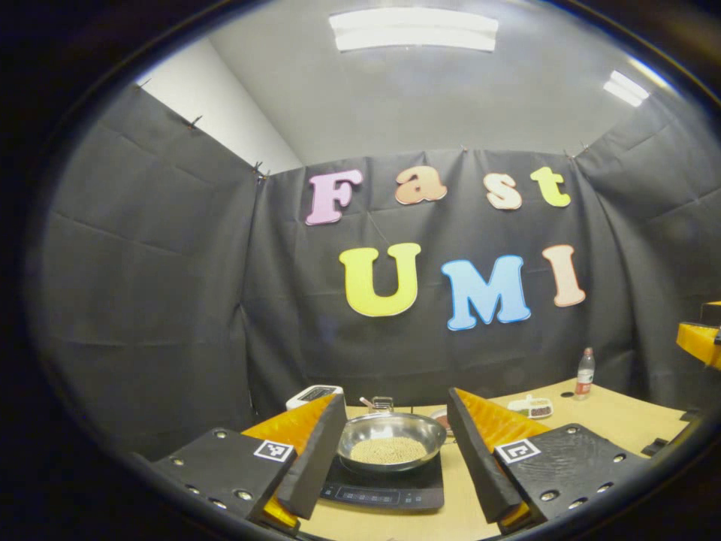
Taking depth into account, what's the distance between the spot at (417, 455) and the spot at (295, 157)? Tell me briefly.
Straight-line distance, the spot at (417, 455) to the spot at (295, 157): 3.075 metres.

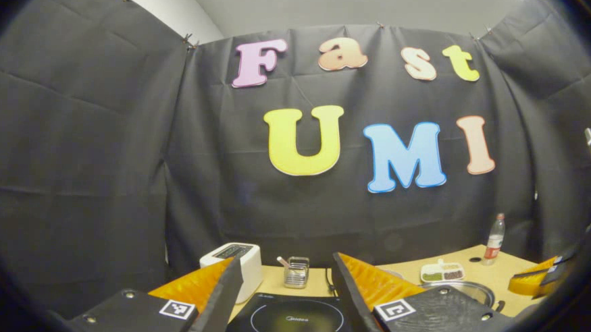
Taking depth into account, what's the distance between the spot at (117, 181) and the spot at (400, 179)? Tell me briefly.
Straight-line distance, the spot at (117, 181) to the spot at (400, 179): 1.189 metres.

